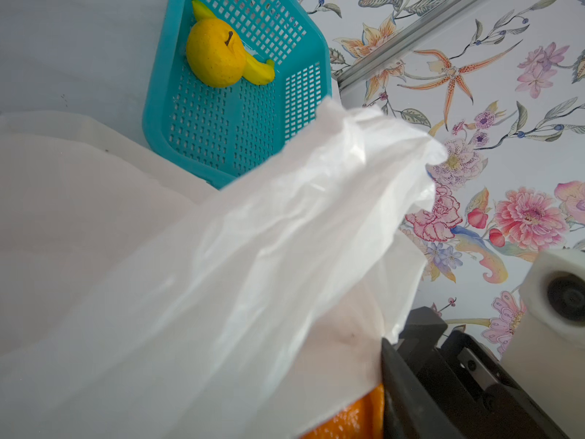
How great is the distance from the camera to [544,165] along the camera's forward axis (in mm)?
451

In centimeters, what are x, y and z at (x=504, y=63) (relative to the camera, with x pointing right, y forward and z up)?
(46.1, 48.8, 31.7)

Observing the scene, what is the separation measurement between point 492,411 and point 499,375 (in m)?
0.022

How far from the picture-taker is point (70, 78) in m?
0.266

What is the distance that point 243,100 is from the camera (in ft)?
1.390

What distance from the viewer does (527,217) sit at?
0.472 meters

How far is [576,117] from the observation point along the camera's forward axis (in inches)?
16.46

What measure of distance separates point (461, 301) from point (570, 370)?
0.542 meters

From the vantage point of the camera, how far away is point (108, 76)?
0.291 meters

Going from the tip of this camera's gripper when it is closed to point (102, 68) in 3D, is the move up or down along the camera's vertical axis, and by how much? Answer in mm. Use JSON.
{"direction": "up", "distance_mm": 206}

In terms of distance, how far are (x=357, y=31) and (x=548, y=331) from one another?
0.700 metres

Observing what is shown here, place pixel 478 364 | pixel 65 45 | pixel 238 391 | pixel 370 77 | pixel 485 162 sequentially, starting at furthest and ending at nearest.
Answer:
pixel 370 77 → pixel 485 162 → pixel 65 45 → pixel 478 364 → pixel 238 391

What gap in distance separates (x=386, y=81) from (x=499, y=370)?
71.4 cm

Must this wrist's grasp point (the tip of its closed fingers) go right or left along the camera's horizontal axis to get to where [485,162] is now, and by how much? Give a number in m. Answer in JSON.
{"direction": "right", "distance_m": 0.431}

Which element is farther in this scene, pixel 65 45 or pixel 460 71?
pixel 460 71

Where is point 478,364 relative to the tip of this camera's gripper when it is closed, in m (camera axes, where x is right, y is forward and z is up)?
(0.109, 0.051, -0.036)

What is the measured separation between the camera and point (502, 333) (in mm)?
507

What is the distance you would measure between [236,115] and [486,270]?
0.604 metres

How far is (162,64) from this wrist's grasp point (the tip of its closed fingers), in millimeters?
250

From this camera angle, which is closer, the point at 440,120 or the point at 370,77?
the point at 440,120

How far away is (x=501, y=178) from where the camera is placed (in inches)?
19.68

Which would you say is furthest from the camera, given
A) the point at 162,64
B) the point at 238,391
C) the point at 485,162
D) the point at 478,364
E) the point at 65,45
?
the point at 485,162

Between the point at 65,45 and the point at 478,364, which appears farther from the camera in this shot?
the point at 65,45

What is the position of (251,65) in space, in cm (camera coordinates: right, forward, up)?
(-6.6, 40.8, 23.8)

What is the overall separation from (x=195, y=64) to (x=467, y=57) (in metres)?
0.596

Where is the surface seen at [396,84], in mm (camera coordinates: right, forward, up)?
(291, 651, 349)

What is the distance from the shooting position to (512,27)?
47.7 centimetres
